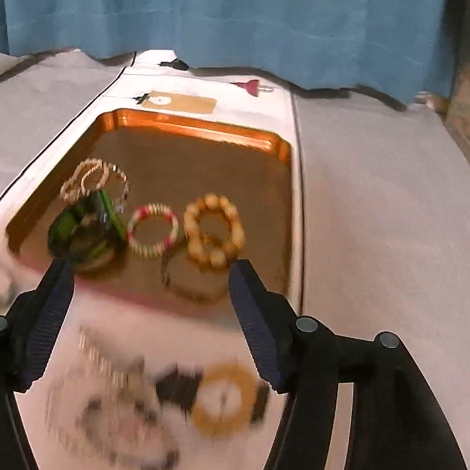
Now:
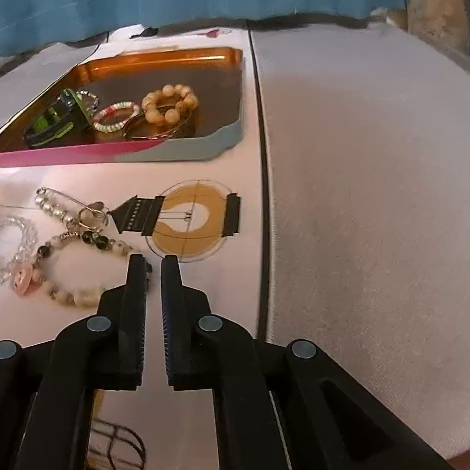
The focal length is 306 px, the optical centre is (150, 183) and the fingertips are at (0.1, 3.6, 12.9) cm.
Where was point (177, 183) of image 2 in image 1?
[217, 358]
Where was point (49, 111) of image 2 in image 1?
[76, 208]
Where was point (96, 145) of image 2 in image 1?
[137, 296]
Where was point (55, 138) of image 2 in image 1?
[90, 267]
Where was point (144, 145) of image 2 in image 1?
[188, 310]
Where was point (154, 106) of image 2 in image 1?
[197, 233]
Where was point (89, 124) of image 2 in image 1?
[123, 240]
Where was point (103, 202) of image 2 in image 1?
[144, 360]
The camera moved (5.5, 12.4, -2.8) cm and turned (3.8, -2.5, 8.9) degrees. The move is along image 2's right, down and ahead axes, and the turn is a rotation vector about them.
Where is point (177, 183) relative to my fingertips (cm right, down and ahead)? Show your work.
Same point in image 1: (217, 358)
Lens distortion: too large to triangulate
Depth ≈ 20.1 cm
Right of the camera = (x − centre x) × depth ÷ focal length = (177 − 150) × 20.1 ÷ 306 = 1.8 cm
Down from the camera = (y − centre y) × depth ÷ focal length = (183 − 183) × 20.1 ÷ 306 = 0.0 cm
Offset = (right, down, depth) − fingertips = (1.8, 0.0, 20.1) − (0.1, 3.6, 12.9) = (1.7, -3.6, 7.2) cm
Between the fingers? no
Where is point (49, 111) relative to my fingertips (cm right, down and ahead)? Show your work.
Same point in image 1: (76, 208)
Lens distortion: small
With the camera's turn undone = (76, 208) rotated by (-3.8, 2.5, -8.9) degrees = (96, 238)
Shift in y = 238 − 111 = 127 px
Pixels from centre = 238 − 183 = 55 px
Depth = (focal length × move down − pixels from centre × move ahead) ÷ shift = (306 × 12.4 − 55 × (-2.8)) ÷ 127 = (3794.4 − (-154)) ÷ 127 = 3948.4 ÷ 127 = 31.1 cm
Right of the camera ≈ -10.8 cm
Down from the camera ≈ -7.7 cm
Offset = (right, down, depth) − fingertips = (-10.8, -7.7, 31.1) − (0.1, 3.6, 12.9) = (-10.9, -11.3, 18.2) cm
Between the fingers? no
